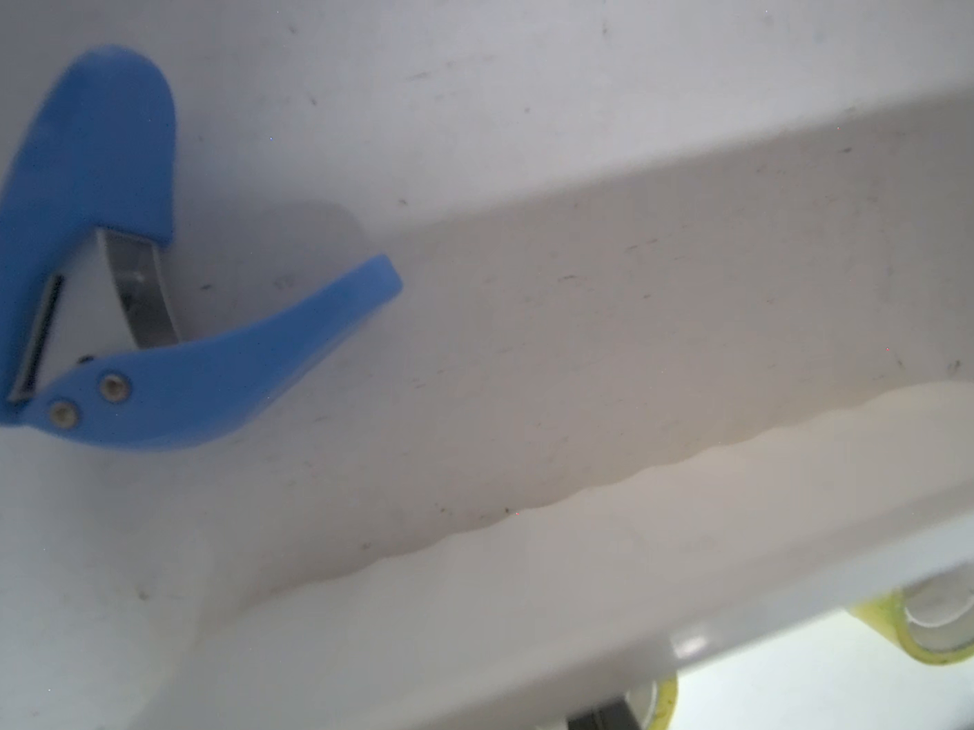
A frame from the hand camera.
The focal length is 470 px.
Along the gripper's forward direction, how far do the fingertips have left to the tape roll located at column 946, row 616? 0.8 in
In the wrist image, what vertical offset does the blue tape cutter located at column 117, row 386 have from the end effector's pointing axis? up by 2.2 in
Relative to the hand, does the blue tape cutter fall on the left or right? left
teleop check: sideways distance from claw to the tape roll located at column 946, row 616? right by 4.3 in
What's the approach distance from the fingertips to the blue tape cutter? 0.2 in
